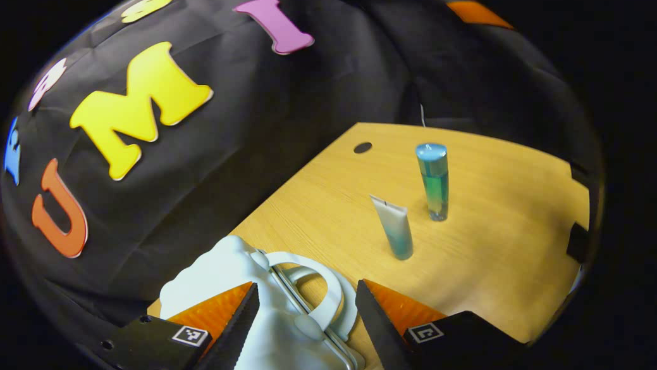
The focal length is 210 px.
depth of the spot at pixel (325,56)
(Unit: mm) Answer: It's about 507 millimetres away.
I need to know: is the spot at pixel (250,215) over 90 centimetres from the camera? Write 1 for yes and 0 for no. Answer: 0
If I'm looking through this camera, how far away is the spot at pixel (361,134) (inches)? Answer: 23.7 inches or so.
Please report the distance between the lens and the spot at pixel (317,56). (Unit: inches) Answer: The depth is 19.5 inches.
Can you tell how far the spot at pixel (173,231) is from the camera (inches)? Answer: The depth is 15.7 inches.
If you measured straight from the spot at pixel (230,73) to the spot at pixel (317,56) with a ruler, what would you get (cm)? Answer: They're about 26.7 centimetres apart.
